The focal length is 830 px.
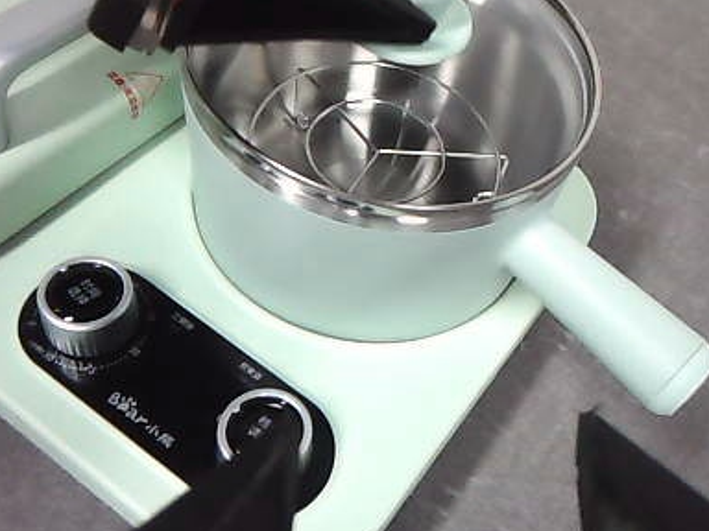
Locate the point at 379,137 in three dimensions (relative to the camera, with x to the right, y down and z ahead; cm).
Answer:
(1.1, -5.8, 37.4)

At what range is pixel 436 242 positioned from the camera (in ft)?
0.92

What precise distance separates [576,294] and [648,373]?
37 millimetres

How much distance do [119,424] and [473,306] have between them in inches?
5.55

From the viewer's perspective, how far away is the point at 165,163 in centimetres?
37.9

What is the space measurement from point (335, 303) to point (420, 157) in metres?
0.09

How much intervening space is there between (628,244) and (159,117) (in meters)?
0.26

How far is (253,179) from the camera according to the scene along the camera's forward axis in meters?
0.28

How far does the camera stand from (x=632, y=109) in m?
0.52

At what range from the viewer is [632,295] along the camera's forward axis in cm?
28.7

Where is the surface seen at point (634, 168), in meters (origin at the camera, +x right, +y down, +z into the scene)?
(0.170, -0.059, 0.492)

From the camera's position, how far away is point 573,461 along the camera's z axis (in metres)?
0.38

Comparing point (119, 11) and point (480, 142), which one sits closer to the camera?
point (119, 11)

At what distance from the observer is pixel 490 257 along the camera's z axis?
0.30 metres

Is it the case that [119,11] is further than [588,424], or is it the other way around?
[119,11]

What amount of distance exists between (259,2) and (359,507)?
0.18 m

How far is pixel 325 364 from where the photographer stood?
1.093 ft

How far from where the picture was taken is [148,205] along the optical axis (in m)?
0.36

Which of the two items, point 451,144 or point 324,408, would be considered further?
point 451,144

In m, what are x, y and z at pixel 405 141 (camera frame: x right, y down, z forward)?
(0.023, -0.056, 0.373)

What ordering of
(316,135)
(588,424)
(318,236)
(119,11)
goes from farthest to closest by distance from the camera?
(316,135) > (318,236) > (119,11) > (588,424)

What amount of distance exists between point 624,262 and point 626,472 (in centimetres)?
37.1

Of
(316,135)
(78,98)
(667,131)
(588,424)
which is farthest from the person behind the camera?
(667,131)
